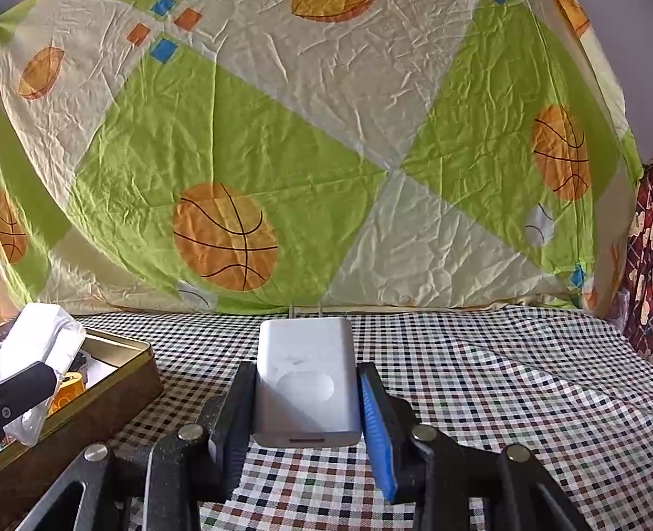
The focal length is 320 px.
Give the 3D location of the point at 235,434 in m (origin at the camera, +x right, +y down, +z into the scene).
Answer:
(-0.025, 0.047, 0.079)

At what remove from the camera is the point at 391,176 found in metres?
0.42

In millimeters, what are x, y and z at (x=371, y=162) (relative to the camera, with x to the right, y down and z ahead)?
(62, -140, 419)

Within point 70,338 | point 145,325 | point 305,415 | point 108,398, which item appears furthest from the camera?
point 145,325

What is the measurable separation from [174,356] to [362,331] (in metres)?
0.25

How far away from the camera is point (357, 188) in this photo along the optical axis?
427 mm

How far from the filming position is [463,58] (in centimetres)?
38.3

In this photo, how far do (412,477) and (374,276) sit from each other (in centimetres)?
39.7

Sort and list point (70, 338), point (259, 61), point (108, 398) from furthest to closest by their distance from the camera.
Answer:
point (259, 61)
point (108, 398)
point (70, 338)

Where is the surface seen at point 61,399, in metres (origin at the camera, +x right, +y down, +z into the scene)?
(-0.222, 0.109, 0.185)

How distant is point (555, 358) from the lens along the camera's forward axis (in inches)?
12.31

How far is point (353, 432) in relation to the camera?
0.10 meters

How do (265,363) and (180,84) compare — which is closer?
(265,363)

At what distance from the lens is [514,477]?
0.180ft

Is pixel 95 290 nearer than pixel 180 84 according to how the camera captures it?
No

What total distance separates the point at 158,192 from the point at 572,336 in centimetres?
62.9

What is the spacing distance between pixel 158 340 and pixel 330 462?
321mm

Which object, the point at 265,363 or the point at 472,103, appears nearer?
the point at 265,363

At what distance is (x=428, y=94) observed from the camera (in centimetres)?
39.8

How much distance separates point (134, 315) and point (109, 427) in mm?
324

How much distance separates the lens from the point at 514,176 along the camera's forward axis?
0.42 metres

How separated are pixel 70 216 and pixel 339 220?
0.47 meters

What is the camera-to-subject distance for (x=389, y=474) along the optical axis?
66 mm
